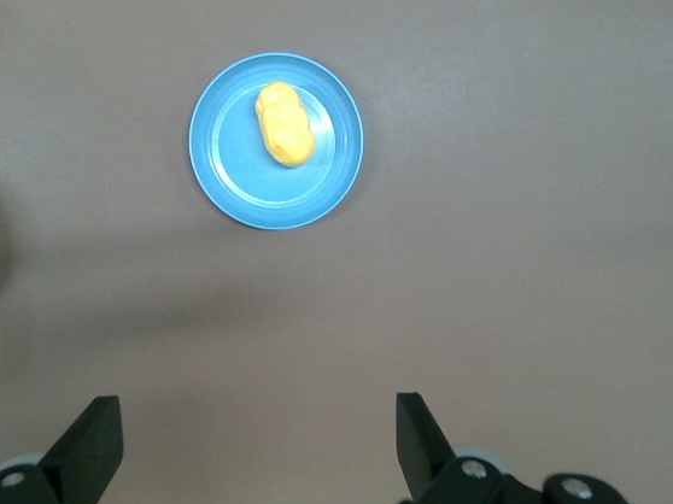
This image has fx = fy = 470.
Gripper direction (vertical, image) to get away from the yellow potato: down.
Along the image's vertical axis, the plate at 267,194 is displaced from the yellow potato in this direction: down.
